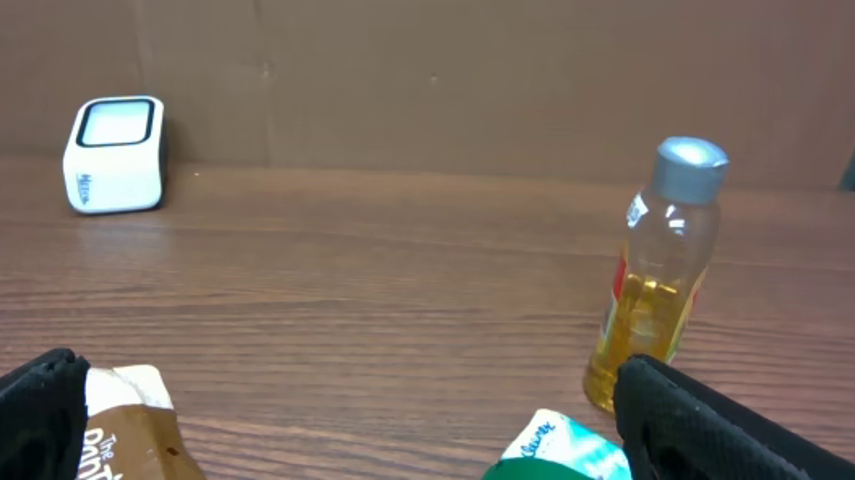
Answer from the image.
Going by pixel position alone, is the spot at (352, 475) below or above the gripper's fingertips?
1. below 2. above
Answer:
1
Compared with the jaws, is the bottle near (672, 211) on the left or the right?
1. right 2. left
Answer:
1
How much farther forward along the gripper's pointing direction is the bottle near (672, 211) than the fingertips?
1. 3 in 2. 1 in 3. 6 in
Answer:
3
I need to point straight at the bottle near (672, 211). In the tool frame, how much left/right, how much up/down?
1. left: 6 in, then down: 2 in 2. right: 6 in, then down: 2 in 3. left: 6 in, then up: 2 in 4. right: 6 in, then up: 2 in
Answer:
2
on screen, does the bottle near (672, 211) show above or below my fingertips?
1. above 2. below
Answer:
1
